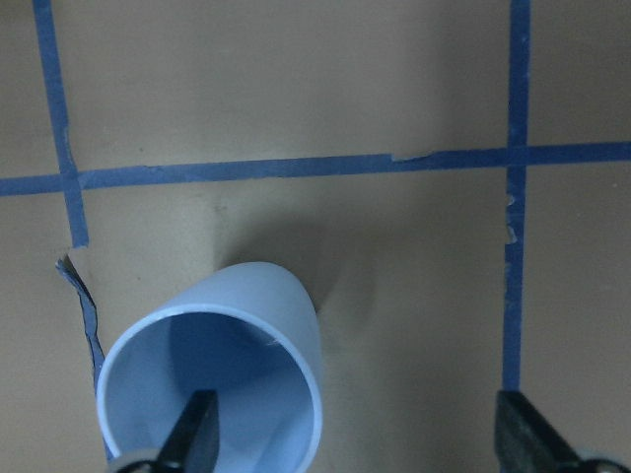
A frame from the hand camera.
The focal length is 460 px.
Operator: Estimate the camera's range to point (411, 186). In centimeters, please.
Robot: Roughly 23.0 centimeters from the viewpoint.
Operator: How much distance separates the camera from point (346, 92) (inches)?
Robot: Depth: 8.7 inches.
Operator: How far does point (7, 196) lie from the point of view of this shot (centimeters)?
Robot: The depth is 24.2 centimeters.
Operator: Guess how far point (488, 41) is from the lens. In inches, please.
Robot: About 8.4 inches from the camera.
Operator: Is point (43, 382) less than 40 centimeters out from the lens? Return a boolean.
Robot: True
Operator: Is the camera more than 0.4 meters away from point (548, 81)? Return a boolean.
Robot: False
